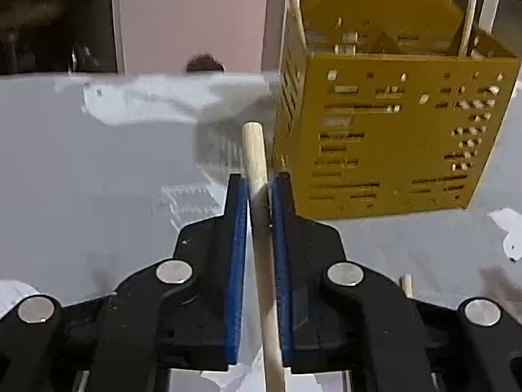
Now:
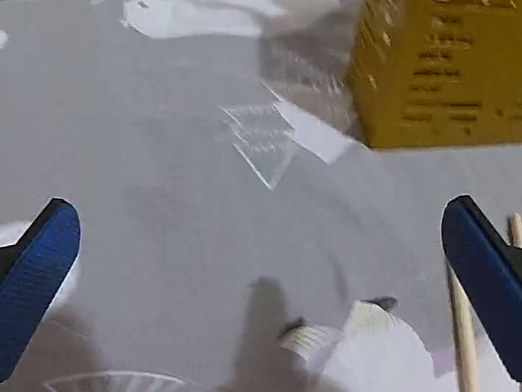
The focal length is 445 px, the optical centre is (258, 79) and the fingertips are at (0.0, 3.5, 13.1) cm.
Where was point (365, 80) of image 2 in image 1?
[280, 163]
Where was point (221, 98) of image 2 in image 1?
[162, 179]
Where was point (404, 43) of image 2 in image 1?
[302, 141]
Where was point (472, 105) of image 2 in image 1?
[371, 185]
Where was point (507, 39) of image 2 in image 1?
[397, 132]
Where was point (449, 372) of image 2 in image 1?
out of view
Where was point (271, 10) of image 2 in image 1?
[208, 98]
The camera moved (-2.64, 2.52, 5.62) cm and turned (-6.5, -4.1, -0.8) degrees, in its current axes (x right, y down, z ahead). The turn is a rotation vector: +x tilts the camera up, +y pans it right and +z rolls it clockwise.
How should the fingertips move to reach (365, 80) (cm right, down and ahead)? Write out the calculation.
In image 1: (280, 163)
Lens distortion: small
Without the rotation = (280, 163) rotated by (6.5, 4.1, 0.8) degrees = (311, 112)
Shift in x = 311 - 365 = -54 px
Pixels from centre = 311 - 258 = 53 px
Depth = (focal length * move right - pixels from centre * move ahead) / shift = (445 * (-2.64) - 53 * 5.62) / (-54) = (-1174.8 - 297.86) / (-54) = -1472.66 / (-54) = 27.3 cm
Right of the camera: about 6.7 cm
Down from the camera: about 0.1 cm
Offset = (right, down, depth) - fingertips = (6.7, 0.1, 27.3) - (0.0, 3.5, 13.1) = (6.7, -3.4, 14.2) cm
Is that point where the fingertips would close? no
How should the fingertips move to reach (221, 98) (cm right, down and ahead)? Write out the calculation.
In image 1: (162, 179)
Lens distortion: too large to triangulate
Depth: about 27.5 cm
Right of the camera = (x - centre x) * depth / focal length = (221 - 258) * 27.5 / 445 = -2.3 cm
Down from the camera = (y - centre y) * depth / focal length = (98 - 79) * 27.5 / 445 = 1.2 cm
Offset = (right, down, depth) - fingertips = (-2.3, 1.2, 27.5) - (0.0, 3.5, 13.1) = (-2.3, -2.3, 14.4) cm
Is that point where the fingertips would close? no
